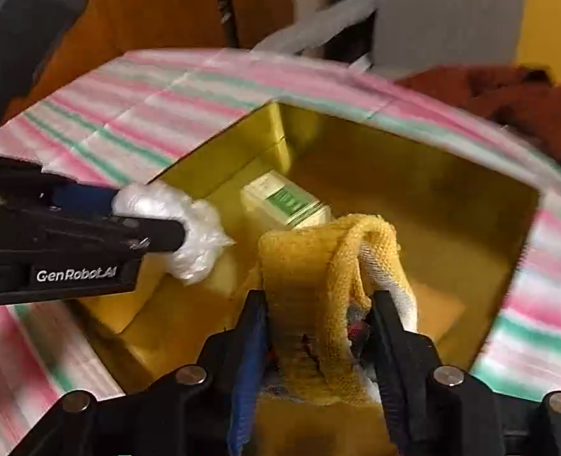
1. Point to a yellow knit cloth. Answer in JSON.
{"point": [318, 299]}
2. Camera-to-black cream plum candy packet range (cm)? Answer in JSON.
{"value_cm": null}
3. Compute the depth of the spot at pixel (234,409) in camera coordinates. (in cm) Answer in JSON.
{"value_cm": 7.4}
